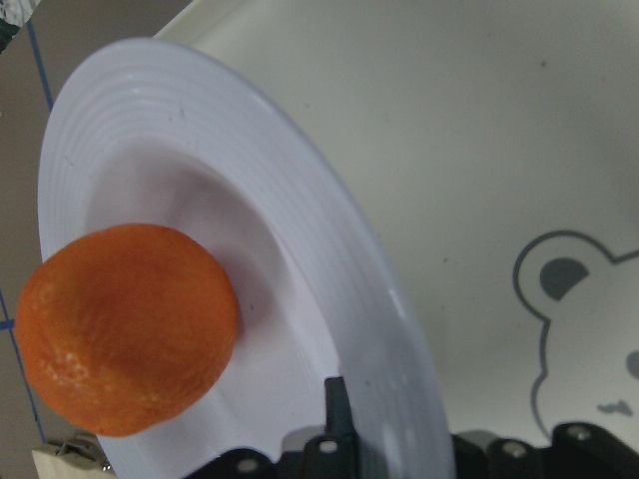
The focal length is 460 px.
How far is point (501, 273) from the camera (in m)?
0.176
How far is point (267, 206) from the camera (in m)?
0.114
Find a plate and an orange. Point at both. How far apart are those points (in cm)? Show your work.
Plate: pixel (158, 137), depth ~ 13.7 cm
Orange: pixel (127, 314), depth ~ 14.1 cm
Difference across the image ~ 5.4 cm
Depth difference = 14.1 - 13.7 = 0.4 cm
Distance = sqrt(difference across the image**2 + depth difference**2) = sqrt(5.4**2 + 0.4**2) = 5.4 cm
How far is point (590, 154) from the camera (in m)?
0.154
